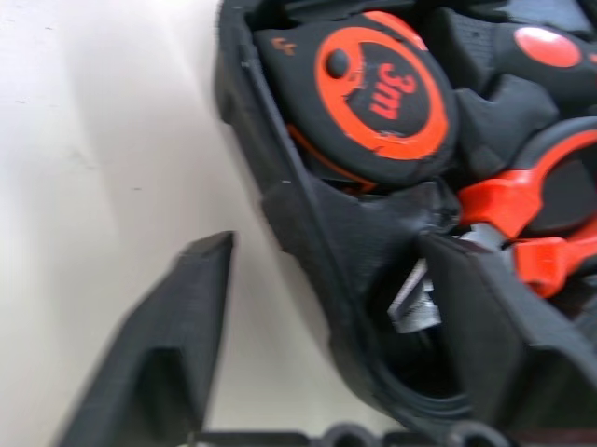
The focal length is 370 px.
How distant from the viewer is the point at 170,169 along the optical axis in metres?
0.11

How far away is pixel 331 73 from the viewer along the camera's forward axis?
0.341 feet

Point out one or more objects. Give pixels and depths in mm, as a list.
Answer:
- wall (308, 234): 91 mm
- tape measure (382, 88): 109 mm

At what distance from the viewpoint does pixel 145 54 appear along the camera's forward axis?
11.7cm

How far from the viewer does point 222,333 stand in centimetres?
9.2

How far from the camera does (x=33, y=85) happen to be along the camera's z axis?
0.338ft

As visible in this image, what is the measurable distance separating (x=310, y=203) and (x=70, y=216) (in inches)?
2.49

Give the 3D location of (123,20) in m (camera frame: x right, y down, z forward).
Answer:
(-0.056, -0.067, 0.118)

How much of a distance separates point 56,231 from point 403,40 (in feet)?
0.38

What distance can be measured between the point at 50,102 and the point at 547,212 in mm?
162

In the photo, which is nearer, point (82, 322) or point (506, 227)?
point (82, 322)

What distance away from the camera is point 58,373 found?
8.5cm

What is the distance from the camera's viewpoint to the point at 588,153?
0.469 feet

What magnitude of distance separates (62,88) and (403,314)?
116 mm

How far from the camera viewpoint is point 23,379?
0.272ft

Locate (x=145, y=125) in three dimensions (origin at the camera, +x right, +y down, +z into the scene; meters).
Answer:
(-0.046, -0.031, 0.111)

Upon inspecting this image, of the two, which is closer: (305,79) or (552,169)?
(305,79)
